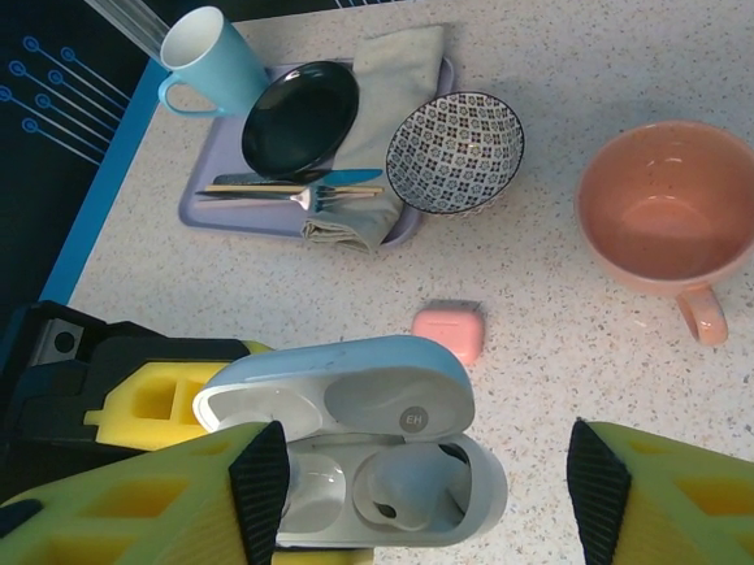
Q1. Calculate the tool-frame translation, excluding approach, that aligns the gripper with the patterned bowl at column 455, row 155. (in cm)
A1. right by 3.2 / down by 5.1

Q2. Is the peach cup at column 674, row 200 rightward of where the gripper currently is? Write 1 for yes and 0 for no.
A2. 1

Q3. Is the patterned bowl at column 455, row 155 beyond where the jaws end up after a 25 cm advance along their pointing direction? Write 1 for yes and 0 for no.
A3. 1

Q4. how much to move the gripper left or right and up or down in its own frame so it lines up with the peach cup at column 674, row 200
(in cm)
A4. right by 19.5 / down by 6.0

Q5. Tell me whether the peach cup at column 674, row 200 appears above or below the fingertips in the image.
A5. above

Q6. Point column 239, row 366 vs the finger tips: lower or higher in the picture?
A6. higher

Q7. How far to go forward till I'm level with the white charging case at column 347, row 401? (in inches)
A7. 0.5

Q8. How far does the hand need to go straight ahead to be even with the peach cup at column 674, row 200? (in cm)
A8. 30.3

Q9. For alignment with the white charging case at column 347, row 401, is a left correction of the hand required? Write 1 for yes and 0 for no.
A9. 1

